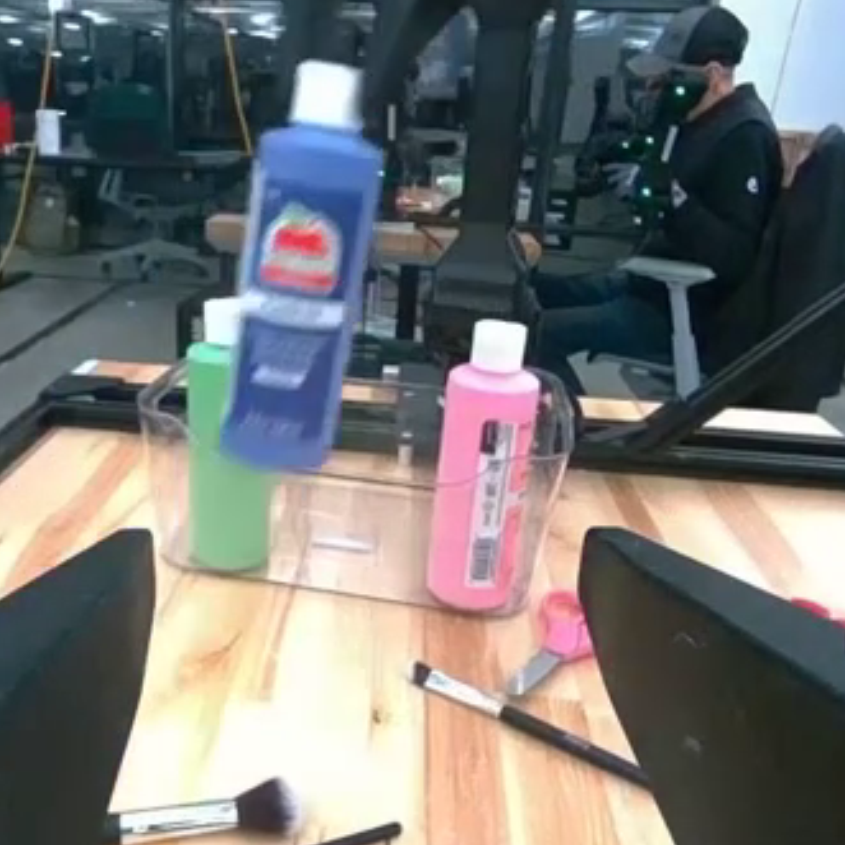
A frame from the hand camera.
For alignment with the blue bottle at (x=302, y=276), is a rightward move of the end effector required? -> nope
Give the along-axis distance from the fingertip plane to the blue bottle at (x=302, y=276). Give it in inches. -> approximately 9.4 in
